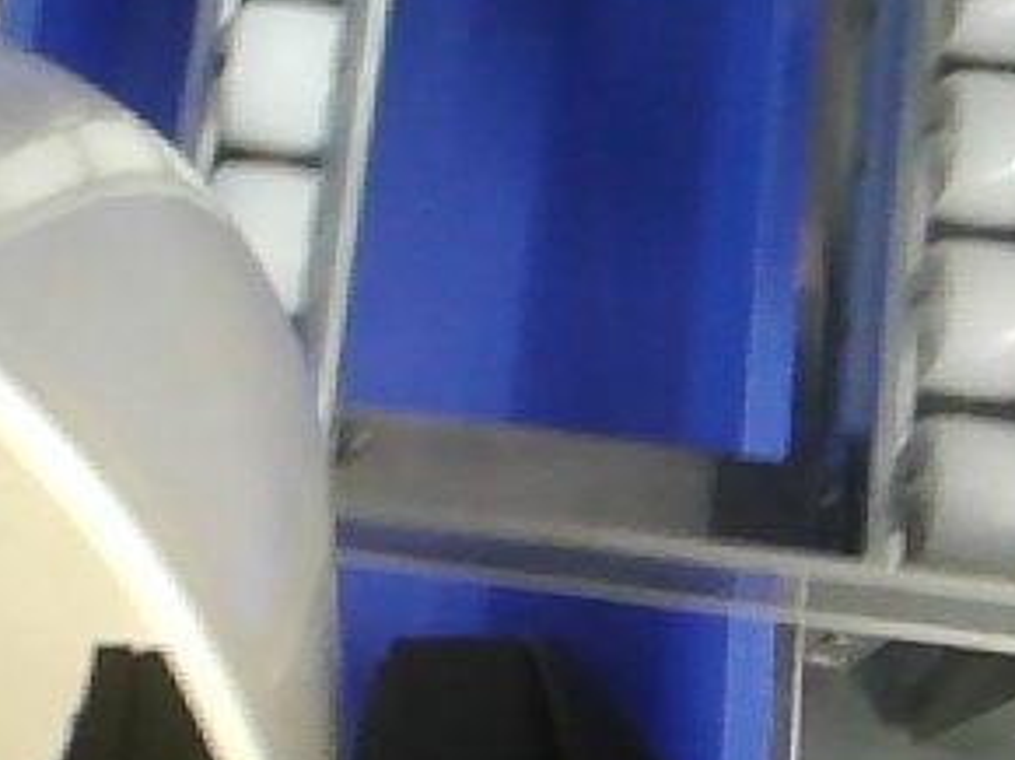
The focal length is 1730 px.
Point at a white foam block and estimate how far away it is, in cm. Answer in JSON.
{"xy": [1002, 134], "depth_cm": 34.7}
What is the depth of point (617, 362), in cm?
86.4
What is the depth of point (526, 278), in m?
0.878
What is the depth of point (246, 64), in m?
0.355
